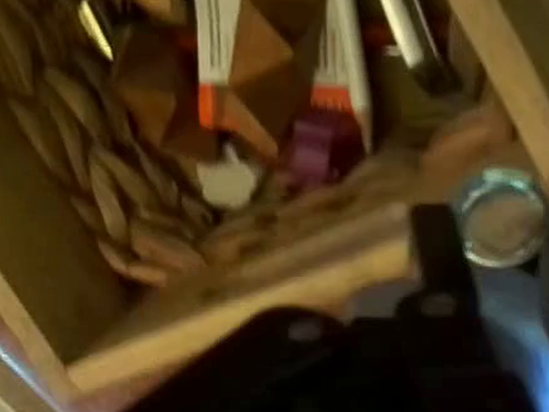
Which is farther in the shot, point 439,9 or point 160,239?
point 160,239

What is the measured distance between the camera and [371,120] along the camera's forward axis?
34.0cm

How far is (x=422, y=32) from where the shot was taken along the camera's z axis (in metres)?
0.321

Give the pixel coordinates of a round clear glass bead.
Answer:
(505, 215)

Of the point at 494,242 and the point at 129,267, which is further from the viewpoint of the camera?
the point at 129,267

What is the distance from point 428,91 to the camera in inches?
13.00

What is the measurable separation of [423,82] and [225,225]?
9.6cm

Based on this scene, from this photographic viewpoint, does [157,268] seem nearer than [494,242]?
No

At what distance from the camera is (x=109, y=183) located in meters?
0.350

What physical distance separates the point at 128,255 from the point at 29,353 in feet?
0.165

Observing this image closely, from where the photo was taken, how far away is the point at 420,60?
0.325 metres

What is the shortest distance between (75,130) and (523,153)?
17.0cm

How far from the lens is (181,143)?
0.365 m

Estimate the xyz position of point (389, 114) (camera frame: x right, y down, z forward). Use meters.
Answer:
(0.044, -0.035, 0.346)

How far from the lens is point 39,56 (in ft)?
1.150

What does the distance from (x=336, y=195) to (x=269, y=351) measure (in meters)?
0.208

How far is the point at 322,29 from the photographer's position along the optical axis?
335mm

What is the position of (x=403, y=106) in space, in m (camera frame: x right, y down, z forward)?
(0.049, -0.037, 0.344)
